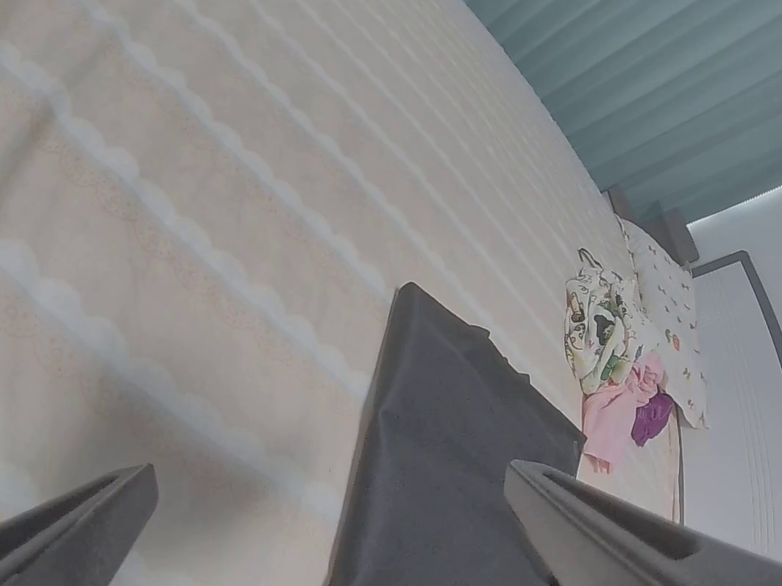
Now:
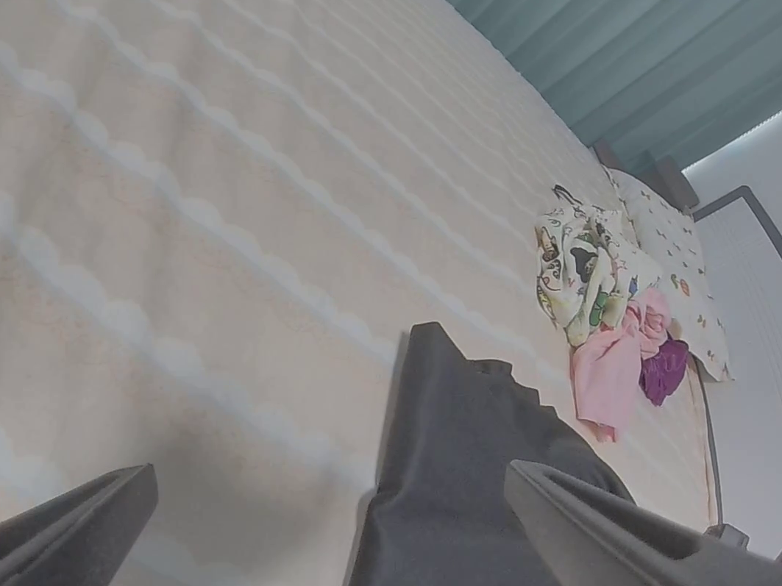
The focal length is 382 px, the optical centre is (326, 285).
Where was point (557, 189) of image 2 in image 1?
[582, 251]
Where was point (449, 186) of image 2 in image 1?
[513, 259]
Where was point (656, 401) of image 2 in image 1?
[640, 442]
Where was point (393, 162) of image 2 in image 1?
[479, 240]
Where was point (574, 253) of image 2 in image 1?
[597, 319]
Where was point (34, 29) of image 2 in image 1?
[223, 94]
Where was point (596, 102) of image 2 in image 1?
[618, 151]
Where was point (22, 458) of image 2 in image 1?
[287, 499]
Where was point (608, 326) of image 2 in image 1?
[614, 382]
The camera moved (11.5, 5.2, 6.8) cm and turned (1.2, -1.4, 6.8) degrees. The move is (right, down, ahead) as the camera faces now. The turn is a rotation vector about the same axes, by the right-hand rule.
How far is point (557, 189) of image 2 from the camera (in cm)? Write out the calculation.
In image 1: (582, 251)
Lens distortion: too large to triangulate
Depth by eye ≈ 61.4 cm
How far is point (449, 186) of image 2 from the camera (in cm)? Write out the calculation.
In image 1: (513, 259)
Lens distortion: too large to triangulate
Depth by eye ≈ 38.4 cm
